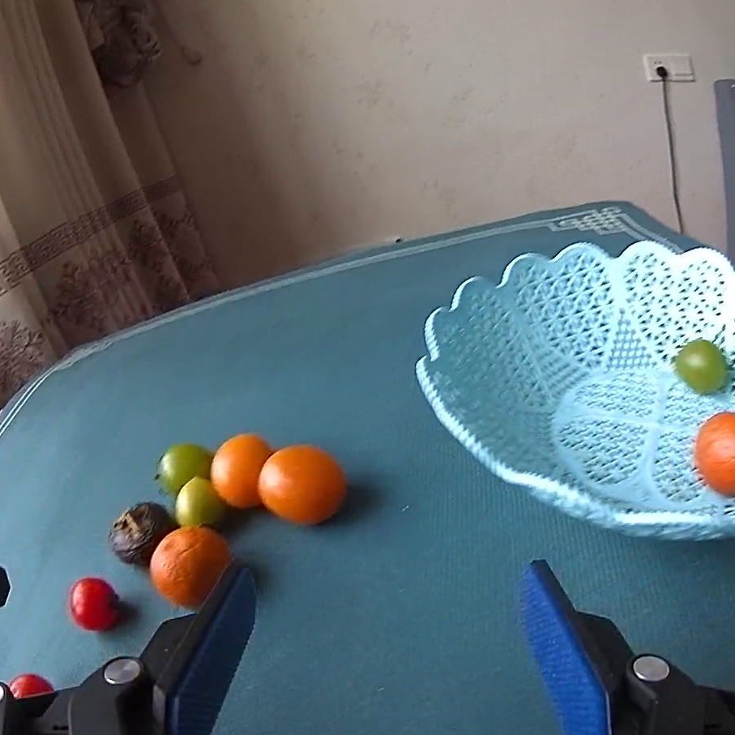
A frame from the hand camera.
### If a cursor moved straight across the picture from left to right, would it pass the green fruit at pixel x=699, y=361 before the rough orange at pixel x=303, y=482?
no

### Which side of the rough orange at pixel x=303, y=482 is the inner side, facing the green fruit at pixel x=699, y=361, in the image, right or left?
right

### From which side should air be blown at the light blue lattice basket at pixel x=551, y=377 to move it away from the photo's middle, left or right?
left

